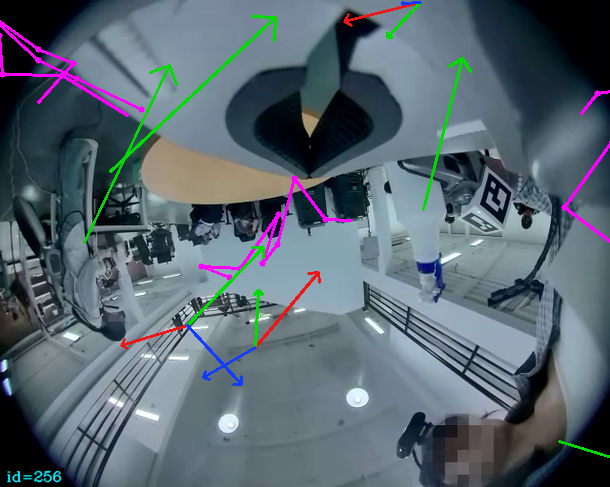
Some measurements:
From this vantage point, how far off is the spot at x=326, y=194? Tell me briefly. Depth: 2.92 m.
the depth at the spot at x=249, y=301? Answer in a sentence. The camera is 4.69 m from the spot at x=249, y=301.
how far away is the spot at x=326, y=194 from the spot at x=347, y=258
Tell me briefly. Estimated: 1.58 m.
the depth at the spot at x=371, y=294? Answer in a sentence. That's 3.69 m.
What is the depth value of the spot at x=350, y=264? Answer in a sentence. It's about 3.40 m away.
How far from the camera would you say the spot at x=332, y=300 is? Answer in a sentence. It's 3.42 m away.
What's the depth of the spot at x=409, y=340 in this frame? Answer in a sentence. It's roughly 2.46 m from the lens.
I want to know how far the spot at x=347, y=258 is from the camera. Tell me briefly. Maybe 3.36 m.
